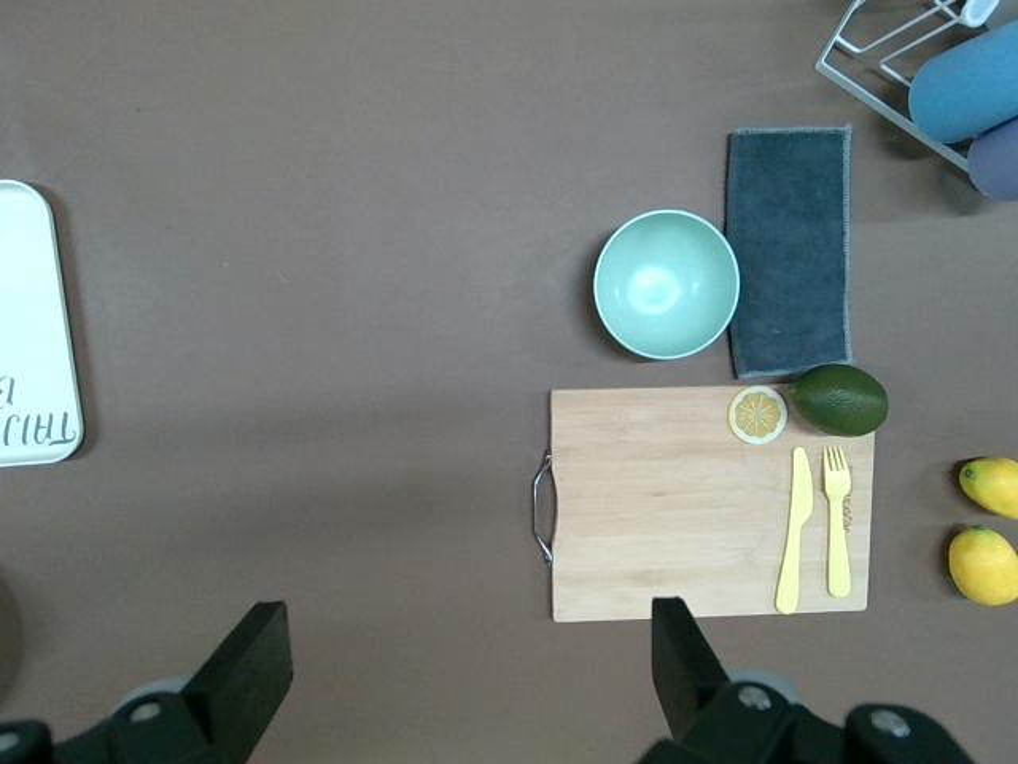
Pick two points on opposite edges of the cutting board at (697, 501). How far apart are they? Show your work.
True size ≈ 32.2 cm
Edges: (558, 506), (871, 497)
Size in the image = √((871 - 558)² + (506 - 497)²) = 313 px
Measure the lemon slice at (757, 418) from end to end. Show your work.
True size ≈ 5.7 cm
Edges: (757, 385), (757, 443)
Size in the image = 443 - 385 = 58 px
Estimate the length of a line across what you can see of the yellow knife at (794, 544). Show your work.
True size ≈ 16.9 cm
Edges: (787, 613), (805, 452)
Size in the image = √((805 - 787)² + (613 - 452)²) = 162 px
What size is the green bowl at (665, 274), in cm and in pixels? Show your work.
True size ≈ 13.5 cm
Edges: (666, 210), (666, 358)
Size in the image = 358 - 210 = 148 px
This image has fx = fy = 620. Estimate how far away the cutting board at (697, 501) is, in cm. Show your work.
Depth = focal length · true size / size in the image = 620 · 32.2 / 313 = 63.8 cm
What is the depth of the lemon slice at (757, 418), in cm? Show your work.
Depth = focal length · true size / size in the image = 620 · 5.7 / 58 = 60.9 cm
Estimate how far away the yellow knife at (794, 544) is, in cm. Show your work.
Depth = focal length · true size / size in the image = 620 · 16.9 / 162 = 64.7 cm
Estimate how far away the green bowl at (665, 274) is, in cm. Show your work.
Depth = focal length · true size / size in the image = 620 · 13.5 / 148 = 56.6 cm
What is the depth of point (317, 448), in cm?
60.3
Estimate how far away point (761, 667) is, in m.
0.64
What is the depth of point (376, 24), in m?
0.57
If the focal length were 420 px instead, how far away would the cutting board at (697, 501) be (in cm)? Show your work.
Depth = focal length · true size / size in the image = 420 · 32.2 / 313 = 43.2 cm
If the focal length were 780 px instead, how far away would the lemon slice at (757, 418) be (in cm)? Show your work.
Depth = focal length · true size / size in the image = 780 · 5.7 / 58 = 76.7 cm
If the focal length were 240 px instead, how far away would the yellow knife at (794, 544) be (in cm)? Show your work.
Depth = focal length · true size / size in the image = 240 · 16.9 / 162 = 25.0 cm
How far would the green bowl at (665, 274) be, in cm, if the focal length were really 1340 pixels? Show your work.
Depth = focal length · true size / size in the image = 1340 · 13.5 / 148 = 122.2 cm
